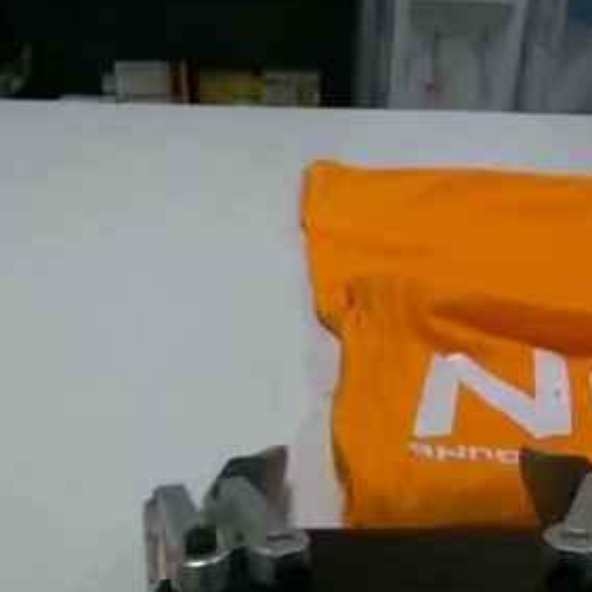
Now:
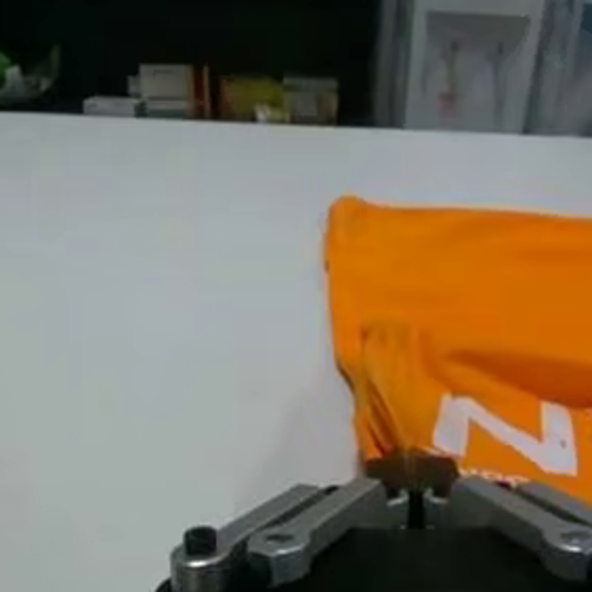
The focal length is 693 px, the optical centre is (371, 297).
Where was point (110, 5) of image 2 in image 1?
[82, 0]
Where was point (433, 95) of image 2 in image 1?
[417, 85]
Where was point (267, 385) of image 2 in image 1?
[241, 380]
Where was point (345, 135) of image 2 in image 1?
[324, 114]
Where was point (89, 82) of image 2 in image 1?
[62, 81]
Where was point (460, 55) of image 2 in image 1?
[444, 43]
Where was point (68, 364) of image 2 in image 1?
[10, 363]
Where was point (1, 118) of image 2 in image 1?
out of view
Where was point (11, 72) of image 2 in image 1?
out of view
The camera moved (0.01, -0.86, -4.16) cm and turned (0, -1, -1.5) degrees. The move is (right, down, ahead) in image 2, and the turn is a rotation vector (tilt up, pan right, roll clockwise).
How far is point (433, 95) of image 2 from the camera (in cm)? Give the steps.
In image 1: (417, 85)
Lens distortion: small
With the camera's turn undone = (417, 85) rotated by (0, 1, 1.5) degrees = (435, 86)
Parallax in y = 86 - 95 = -9 px, too small to triangulate
Depth by eye ≈ 162.6 cm
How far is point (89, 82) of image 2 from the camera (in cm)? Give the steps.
In image 1: (62, 81)
Lens distortion: small
With the camera's turn undone = (62, 81) rotated by (0, 1, 1.5) degrees = (82, 75)
Parallax in x = 82 - 89 = -7 px, too small to triangulate
Depth by eye ≈ 185.9 cm
